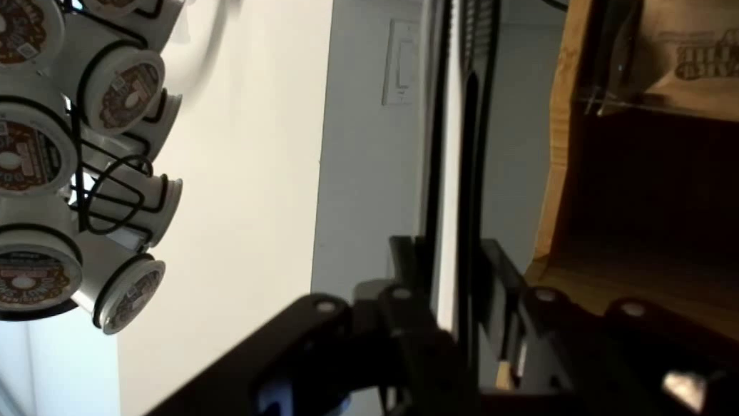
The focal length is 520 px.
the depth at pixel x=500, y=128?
About 0.925 m
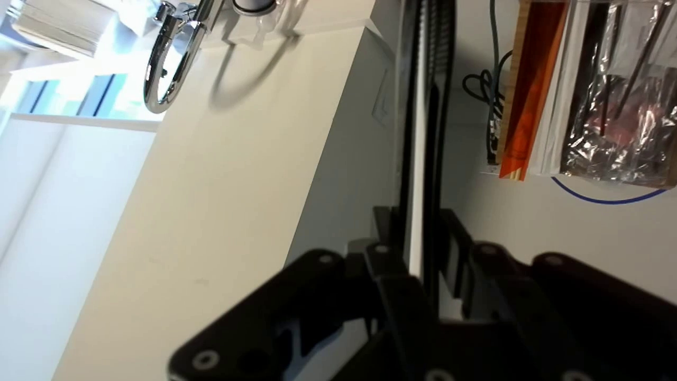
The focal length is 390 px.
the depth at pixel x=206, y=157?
About 0.942 m
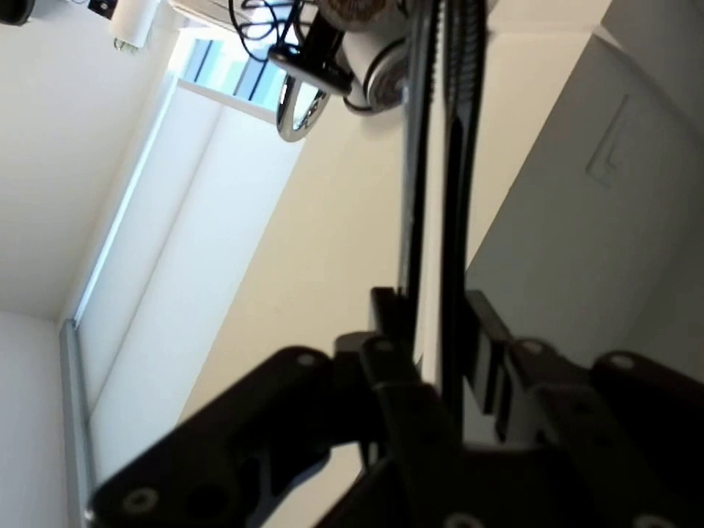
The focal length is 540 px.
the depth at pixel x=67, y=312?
About 3.030 m
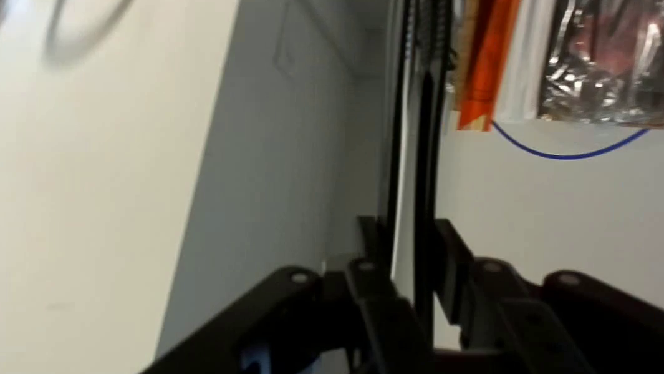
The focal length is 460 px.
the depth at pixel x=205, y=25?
About 0.680 m
